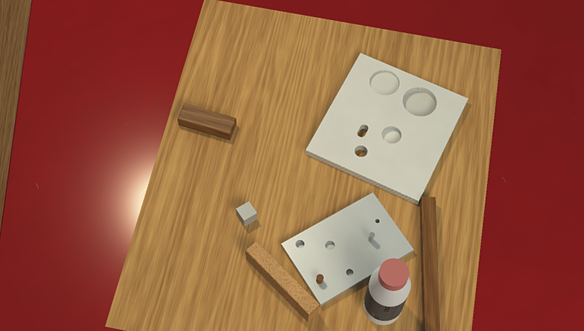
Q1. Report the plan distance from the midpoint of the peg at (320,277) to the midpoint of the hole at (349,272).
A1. around 3.5 cm

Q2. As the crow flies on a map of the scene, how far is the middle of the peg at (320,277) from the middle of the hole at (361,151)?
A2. around 17.0 cm

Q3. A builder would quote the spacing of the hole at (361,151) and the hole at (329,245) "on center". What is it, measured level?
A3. around 12.6 cm

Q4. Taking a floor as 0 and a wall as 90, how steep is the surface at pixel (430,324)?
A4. around 0°

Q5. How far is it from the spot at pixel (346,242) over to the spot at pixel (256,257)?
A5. around 10.6 cm

